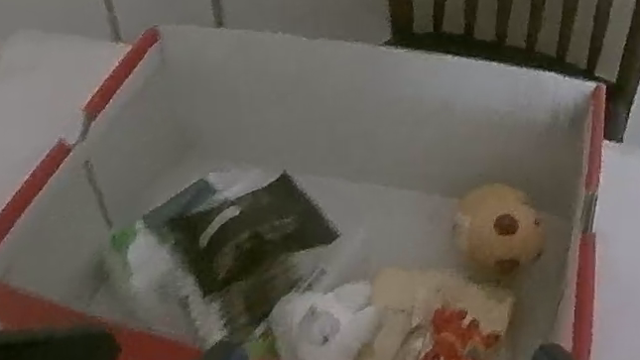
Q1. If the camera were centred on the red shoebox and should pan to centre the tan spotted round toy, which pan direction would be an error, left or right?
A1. Left

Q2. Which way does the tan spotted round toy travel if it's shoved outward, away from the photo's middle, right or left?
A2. Right

